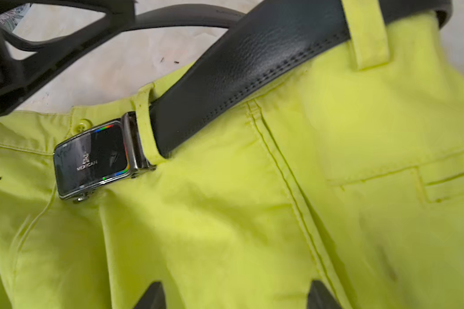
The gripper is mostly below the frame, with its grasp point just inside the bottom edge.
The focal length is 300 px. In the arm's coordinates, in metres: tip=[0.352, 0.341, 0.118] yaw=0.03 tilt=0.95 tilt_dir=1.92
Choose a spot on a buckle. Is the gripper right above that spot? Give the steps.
Buckle: pixel (100, 156)
Where the gripper would land: (291, 292)
Gap right in the image: about -0.111 m
Gap up in the image: about 0.071 m
Image right, in the arm's axes = (cos(yaw), sin(yaw)) = (cos(0.03), sin(0.03)) = (1.000, 0.030)
Image up, in the arm's axes = (-sin(yaw), cos(yaw)) = (-0.030, 1.000)
Move = gap right * image right + gap up * image up = -0.111 * (1.000, 0.030) + 0.071 * (-0.030, 1.000) = (-0.113, 0.068) m
Target = tip + move = (0.352, 0.341) + (-0.113, 0.068) = (0.239, 0.409) m
Length of the move = sqrt((-0.113)^2 + 0.068^2) = 0.132 m
Lined up (within 0.02 m)? 0.132 >= 0.02, so no
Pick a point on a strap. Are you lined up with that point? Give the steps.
Strap: pixel (296, 25)
Where the gripper would land: (291, 292)
Gap right in the image: about 0.027 m
Gap up in the image: about 0.094 m
Image right, in the arm's axes = (cos(yaw), sin(yaw)) = (cos(0.03), sin(0.03)) = (1.000, 0.030)
Image up, in the arm's axes = (-sin(yaw), cos(yaw)) = (-0.030, 1.000)
Move = gap right * image right + gap up * image up = 0.027 * (1.000, 0.030) + 0.094 * (-0.030, 1.000) = (0.024, 0.095) m
Target = tip + move = (0.352, 0.341) + (0.024, 0.095) = (0.376, 0.436) m
Length of the move = sqrt(0.024^2 + 0.095^2) = 0.098 m
Lined up (within 0.02 m)? 0.098 >= 0.02, so no
